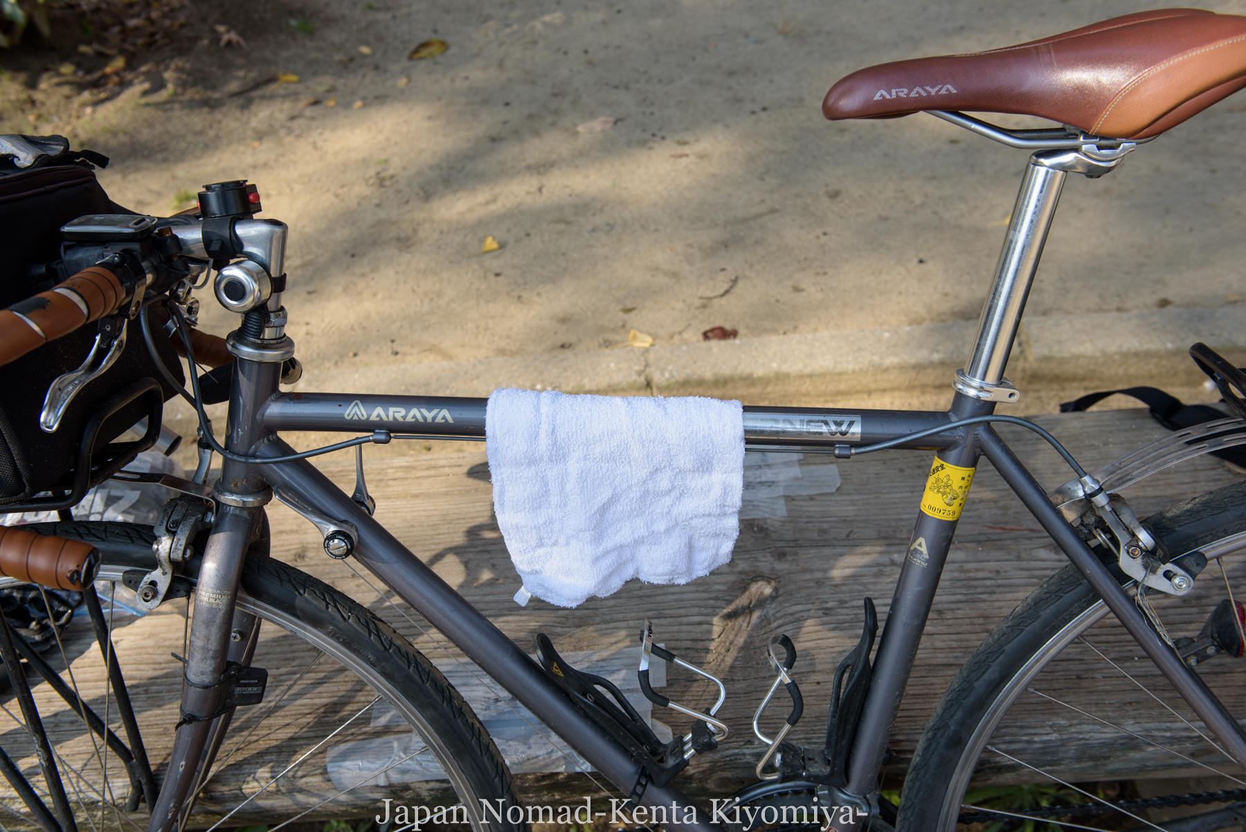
The distance between the lens and the white hanging towel is 31.4 inches.
The estimated distance from the white hanging towel at (612, 487) to the top tube at (473, 422) is 4.6 inches.
The top tube at (473, 422) sits 30.8 inches from the camera.
In camera coordinates, the brake lever has a depth of 27.5 inches.
The camera sees the spot at pixel (203, 524) at a depth of 32.1 inches.
The spot at pixel (1184, 520) sits 32.0 inches from the camera.
In camera coordinates, the spot at pixel (1244, 693) has a depth of 42.6 inches.
Going straight from the spot at pixel (1184, 520) to the brake lever at (84, 372) covers 32.2 inches.
